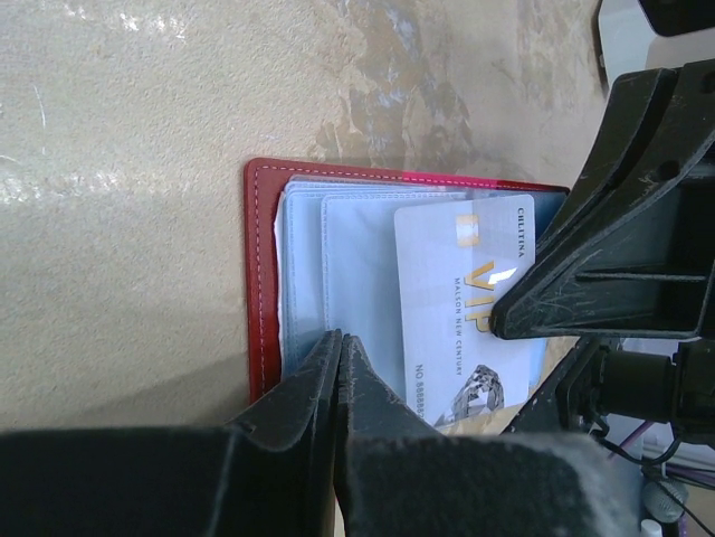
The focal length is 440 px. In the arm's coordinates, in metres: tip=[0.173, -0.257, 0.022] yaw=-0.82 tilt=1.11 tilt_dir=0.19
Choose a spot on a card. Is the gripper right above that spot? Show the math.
Card: pixel (463, 251)
Spot straight below the gripper: (313, 340)
Offset right in the picture ≈ 0.030 m
Offset up in the picture ≈ 0.032 m
Picture right, in the arm's axes = (cos(yaw), sin(yaw)) = (cos(-0.82), sin(-0.82)) = (0.682, -0.731)
Picture up, in the arm's axes = (-sin(yaw), cos(yaw)) = (0.731, 0.682)
Move = offset right × picture right + offset up × picture up = 0.030 × (0.682, -0.731) + 0.032 × (0.731, 0.682) = (0.044, 0.000) m
New position = tip + move = (0.173, -0.257) + (0.044, 0.000) = (0.217, -0.257) m
Distance to move = √(0.044² + 0.000²) = 0.044 m
Lined up (within 0.02 m)? 0.044 ≥ 0.02, so no
